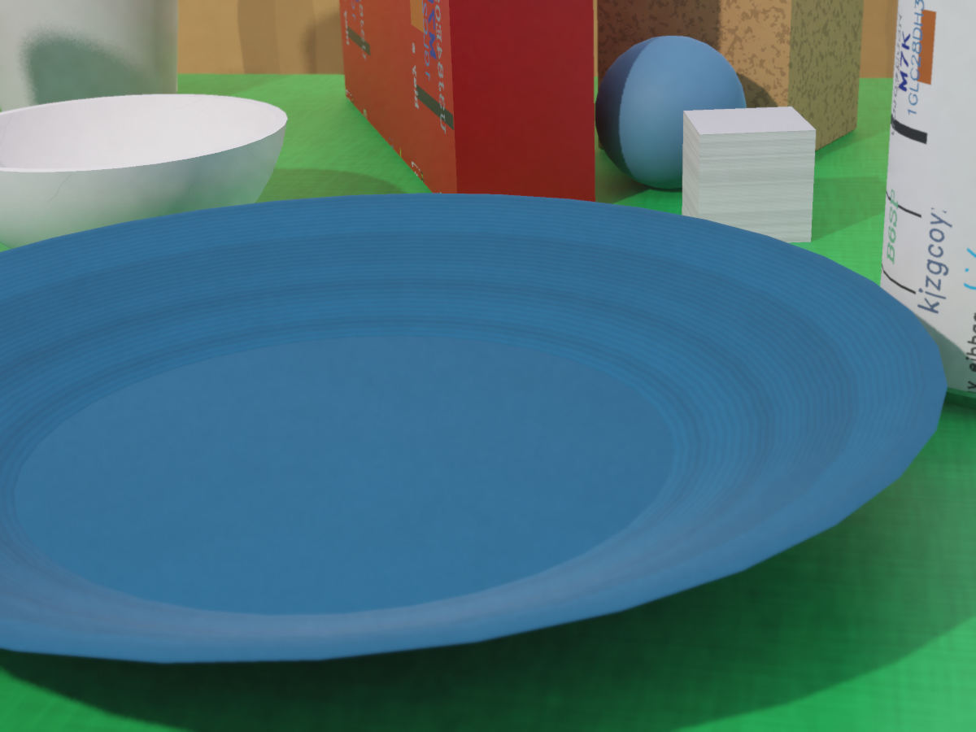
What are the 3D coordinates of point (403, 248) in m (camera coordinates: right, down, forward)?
(-0.019, -0.026, 0.331)

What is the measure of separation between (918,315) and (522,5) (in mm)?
157

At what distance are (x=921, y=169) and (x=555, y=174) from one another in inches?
5.97

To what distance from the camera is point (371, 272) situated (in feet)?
1.071

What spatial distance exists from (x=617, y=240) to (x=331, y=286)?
6.2cm

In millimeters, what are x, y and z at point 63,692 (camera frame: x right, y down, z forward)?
(-57, 43, 199)

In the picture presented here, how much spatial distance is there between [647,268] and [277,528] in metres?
0.110

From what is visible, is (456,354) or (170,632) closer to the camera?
(170,632)

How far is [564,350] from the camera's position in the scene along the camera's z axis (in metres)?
0.298

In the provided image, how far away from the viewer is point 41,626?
0.179 metres

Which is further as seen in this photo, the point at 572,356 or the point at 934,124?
the point at 572,356

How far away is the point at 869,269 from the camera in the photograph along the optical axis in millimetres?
355

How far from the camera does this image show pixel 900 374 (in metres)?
0.236

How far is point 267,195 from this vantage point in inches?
17.31

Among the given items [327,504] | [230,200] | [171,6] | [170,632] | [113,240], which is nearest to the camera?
[170,632]

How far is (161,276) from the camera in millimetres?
319

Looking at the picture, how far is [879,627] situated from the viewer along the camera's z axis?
0.207m

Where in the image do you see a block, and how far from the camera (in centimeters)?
(750, 170), 37.1 centimeters

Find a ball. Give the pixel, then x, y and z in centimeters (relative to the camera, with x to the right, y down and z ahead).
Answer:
(659, 103), at (4.6, -7.1, 40.5)
